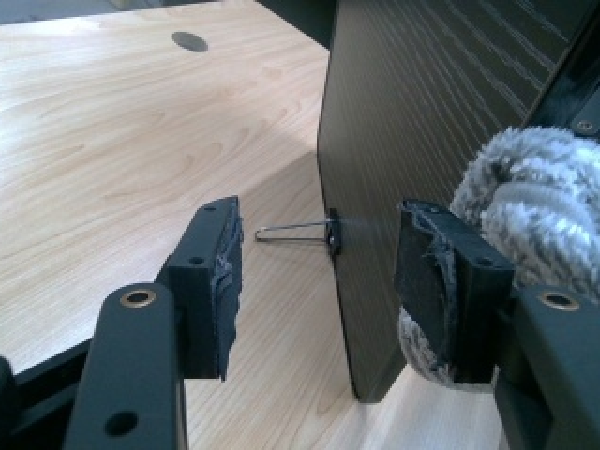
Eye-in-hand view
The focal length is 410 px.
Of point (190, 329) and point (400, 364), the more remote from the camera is point (400, 364).
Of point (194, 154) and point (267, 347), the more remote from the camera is point (194, 154).
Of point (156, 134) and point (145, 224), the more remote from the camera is point (156, 134).
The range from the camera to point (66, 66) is 400 millimetres.
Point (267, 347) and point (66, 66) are 346 millimetres apart.
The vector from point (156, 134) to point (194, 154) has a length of 42 millimetres.
